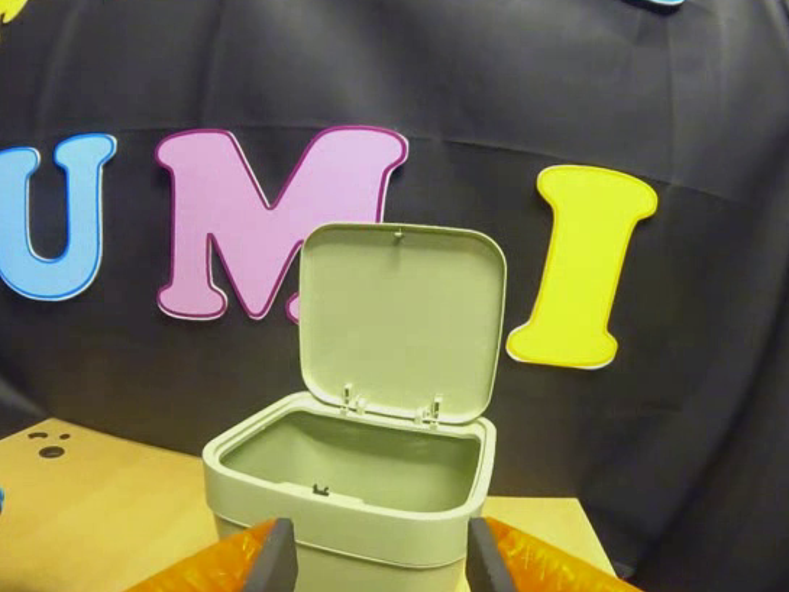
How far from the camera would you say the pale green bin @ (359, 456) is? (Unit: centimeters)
Looking through the camera, the pale green bin @ (359, 456) is about 48.9 centimeters away.

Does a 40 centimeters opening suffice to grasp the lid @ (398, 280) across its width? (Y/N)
Y

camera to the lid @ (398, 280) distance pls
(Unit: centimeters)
The estimated depth of the lid @ (398, 280) from the camera is 42.7 centimeters.

